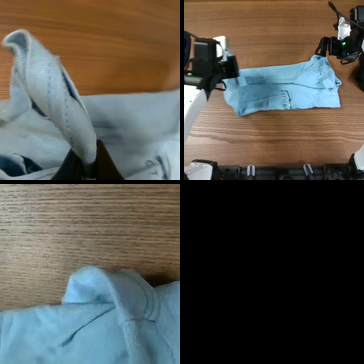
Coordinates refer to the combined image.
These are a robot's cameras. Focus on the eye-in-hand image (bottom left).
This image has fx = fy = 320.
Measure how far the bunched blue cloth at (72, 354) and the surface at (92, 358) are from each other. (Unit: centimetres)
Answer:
1.4 centimeters.
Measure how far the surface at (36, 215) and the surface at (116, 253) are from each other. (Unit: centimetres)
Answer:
5.6 centimeters.
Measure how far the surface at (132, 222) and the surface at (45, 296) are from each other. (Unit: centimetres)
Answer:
7.2 centimeters.
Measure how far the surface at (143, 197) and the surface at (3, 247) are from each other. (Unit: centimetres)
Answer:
9.6 centimeters.
